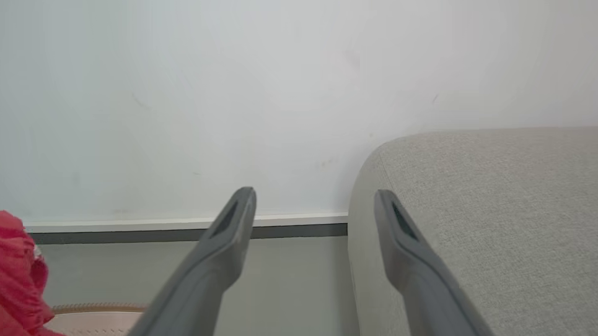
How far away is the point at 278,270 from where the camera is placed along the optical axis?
27.30 inches

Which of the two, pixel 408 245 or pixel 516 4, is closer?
pixel 408 245

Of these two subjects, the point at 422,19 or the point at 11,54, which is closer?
the point at 422,19

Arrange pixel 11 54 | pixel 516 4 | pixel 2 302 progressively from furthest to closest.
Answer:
1. pixel 11 54
2. pixel 516 4
3. pixel 2 302

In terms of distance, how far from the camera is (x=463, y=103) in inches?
23.34

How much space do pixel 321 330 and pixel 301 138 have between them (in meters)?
0.38

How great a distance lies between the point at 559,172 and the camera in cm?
31.6

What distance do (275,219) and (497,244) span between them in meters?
0.55

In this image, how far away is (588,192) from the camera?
0.28m

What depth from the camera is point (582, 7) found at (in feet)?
1.61

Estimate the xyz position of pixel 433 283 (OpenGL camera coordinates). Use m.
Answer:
(0.031, -0.027, -0.068)

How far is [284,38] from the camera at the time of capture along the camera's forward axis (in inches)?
21.69

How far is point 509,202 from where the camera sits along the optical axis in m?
0.29

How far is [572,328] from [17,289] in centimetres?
44.1

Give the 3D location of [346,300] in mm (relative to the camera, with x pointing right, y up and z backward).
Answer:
(95, -273, -610)

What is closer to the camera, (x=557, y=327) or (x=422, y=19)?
(x=557, y=327)

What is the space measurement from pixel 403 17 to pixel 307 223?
485 mm

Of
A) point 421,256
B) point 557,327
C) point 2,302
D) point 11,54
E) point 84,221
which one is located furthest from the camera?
point 84,221

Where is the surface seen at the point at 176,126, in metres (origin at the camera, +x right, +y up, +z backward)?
(-0.252, 0.085, -0.643)

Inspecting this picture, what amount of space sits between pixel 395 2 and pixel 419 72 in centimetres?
13.3

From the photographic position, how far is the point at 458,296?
6.4cm

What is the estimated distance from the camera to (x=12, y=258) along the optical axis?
0.895ft

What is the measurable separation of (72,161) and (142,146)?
6.78 inches
